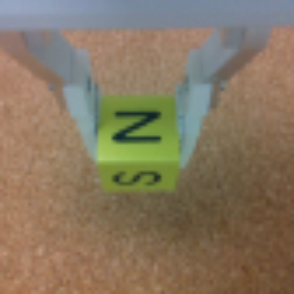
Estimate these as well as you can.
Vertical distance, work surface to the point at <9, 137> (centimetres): 0.0
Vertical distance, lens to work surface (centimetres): 27.8
